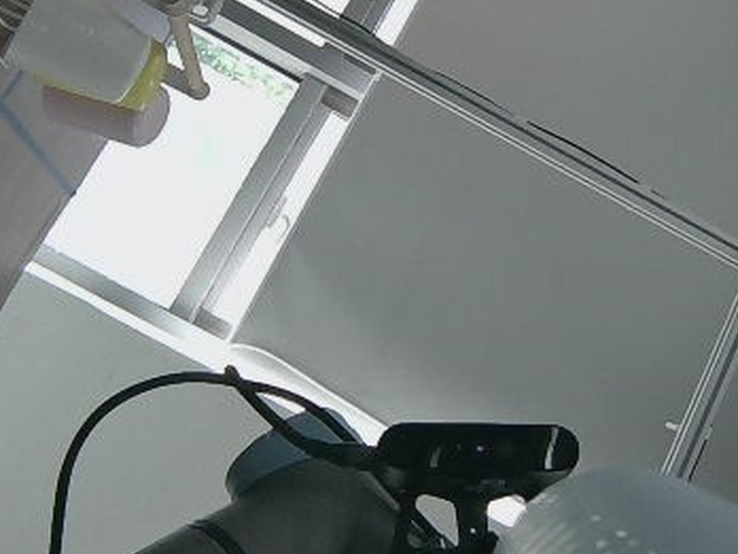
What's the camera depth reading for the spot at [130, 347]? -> It's about 2.46 meters away.
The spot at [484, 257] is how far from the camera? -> About 2.60 meters from the camera.
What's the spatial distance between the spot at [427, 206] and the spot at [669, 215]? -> Best guess: 1.23 meters.
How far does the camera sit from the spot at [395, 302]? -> I'd estimate 2.58 meters.
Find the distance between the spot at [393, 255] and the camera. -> I'd estimate 2.59 meters.
